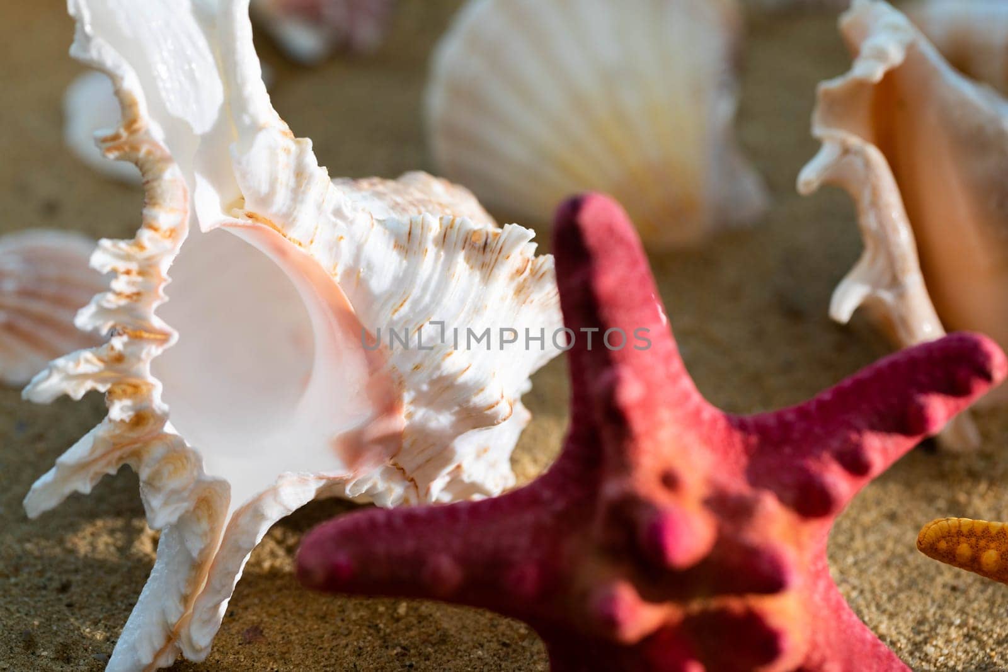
Input: How long is the starfish arm near (x=458, y=547), measured along its longest visible side?
Output: about 0.048 m
Input: I need the width of the starfish arm near (x=458, y=547).
Output: about 0.016 m
Input: Which is closer to the camera if you compare the starfish arm near (x=458, y=547) and the background seashell near (x=93, y=121)?
Output: the starfish arm
